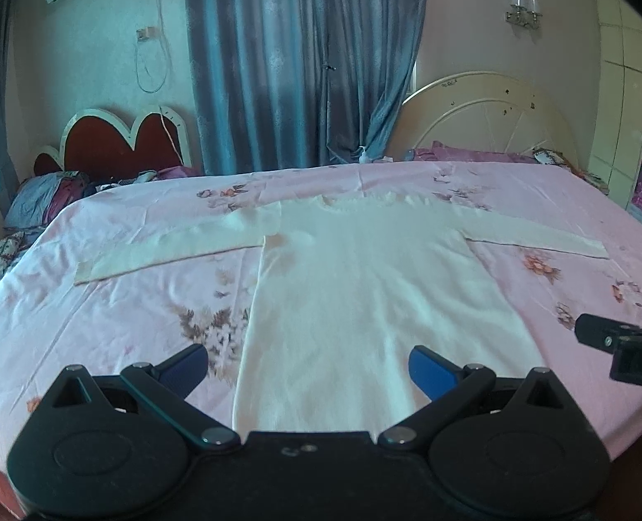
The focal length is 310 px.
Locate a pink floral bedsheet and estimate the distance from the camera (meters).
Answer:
(131, 308), 0.404 meters

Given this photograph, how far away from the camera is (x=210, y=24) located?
1.30 metres

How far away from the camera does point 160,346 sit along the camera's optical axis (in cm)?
34.6

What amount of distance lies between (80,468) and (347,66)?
196.3 cm

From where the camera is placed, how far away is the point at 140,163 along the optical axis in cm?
174.9

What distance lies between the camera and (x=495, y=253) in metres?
0.50

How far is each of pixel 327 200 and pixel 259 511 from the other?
66.4cm

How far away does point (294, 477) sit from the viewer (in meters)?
0.05

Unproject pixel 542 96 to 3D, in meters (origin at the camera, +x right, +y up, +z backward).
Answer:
(1.717, 1.284, -1.664)

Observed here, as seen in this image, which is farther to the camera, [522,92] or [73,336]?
[522,92]

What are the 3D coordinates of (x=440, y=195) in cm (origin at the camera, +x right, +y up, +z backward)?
(29.2, 16.0, -70.5)

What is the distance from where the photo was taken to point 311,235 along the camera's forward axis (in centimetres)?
55.4

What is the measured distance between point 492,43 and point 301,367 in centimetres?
234.7

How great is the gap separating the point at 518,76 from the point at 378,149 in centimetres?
128.1

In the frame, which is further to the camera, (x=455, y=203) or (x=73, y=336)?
(x=455, y=203)

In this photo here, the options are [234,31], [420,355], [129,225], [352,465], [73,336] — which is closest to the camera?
[352,465]

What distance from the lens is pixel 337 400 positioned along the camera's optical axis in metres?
0.29

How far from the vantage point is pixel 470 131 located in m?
1.83
